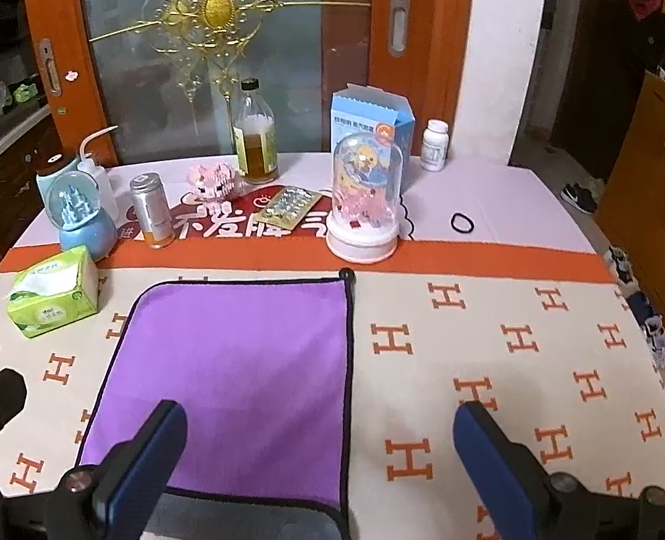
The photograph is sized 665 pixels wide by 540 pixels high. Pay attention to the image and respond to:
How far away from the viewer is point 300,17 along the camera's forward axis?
0.62m

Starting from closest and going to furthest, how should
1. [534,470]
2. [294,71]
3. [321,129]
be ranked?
[534,470] → [294,71] → [321,129]

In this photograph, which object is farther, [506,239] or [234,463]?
[506,239]

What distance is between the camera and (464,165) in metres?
0.77

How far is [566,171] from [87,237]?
10.119 feet

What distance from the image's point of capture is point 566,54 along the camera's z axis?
91.35 inches

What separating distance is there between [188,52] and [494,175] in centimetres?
70.6

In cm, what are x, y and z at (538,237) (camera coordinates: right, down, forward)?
(36.8, -6.4, 59.2)

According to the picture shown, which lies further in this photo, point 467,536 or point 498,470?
point 467,536

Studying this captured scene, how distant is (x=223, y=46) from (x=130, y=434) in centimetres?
70.8

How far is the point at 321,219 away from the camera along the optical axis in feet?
1.97

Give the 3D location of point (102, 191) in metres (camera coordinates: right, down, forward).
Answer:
(-0.394, -0.144, 0.546)

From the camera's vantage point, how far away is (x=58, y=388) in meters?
0.36

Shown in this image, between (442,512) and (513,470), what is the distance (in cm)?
28.3

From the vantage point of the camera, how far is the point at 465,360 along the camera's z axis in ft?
1.35

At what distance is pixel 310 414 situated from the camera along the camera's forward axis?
0.36 m

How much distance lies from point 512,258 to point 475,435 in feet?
1.70

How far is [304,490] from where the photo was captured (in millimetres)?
302

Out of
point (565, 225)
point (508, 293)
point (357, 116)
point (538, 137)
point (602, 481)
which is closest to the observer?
point (602, 481)

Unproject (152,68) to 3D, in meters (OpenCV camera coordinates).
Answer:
(-0.388, -0.453, 0.665)

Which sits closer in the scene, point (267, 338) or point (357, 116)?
point (267, 338)

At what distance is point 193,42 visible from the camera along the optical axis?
24.71 inches

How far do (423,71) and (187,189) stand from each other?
0.53 m
